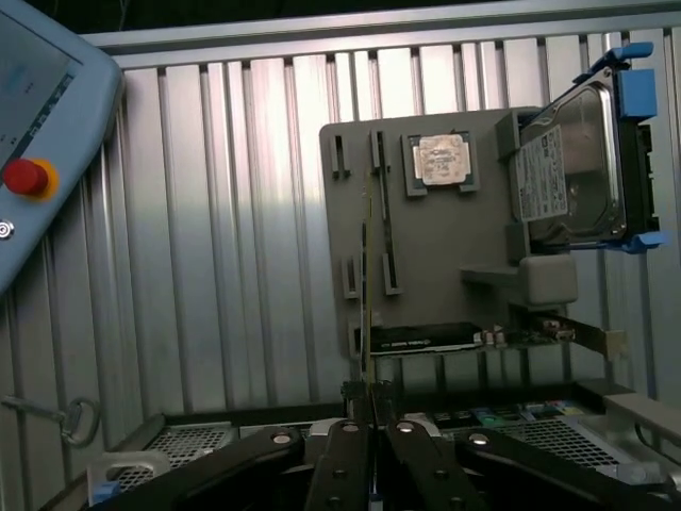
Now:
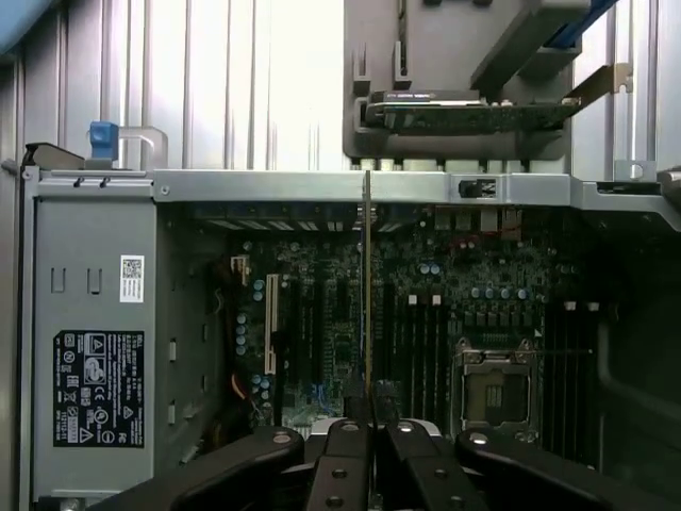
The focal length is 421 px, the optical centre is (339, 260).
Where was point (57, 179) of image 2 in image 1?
out of view
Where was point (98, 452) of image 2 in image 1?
out of view
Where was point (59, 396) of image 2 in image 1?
out of view
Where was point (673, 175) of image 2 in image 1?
[677, 481]
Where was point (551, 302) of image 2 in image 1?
hidden
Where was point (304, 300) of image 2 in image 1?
out of view
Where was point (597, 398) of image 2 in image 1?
out of view
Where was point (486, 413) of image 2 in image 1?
out of view
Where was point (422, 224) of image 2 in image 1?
hidden
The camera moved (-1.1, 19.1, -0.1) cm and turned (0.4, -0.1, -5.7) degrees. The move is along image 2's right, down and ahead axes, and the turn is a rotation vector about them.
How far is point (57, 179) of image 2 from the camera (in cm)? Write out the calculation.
In image 1: out of view, so can't triangulate
Depth ≈ 22.5 cm
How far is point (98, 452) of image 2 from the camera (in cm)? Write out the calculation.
In image 1: out of view, so can't triangulate
Depth ≈ 22.7 cm
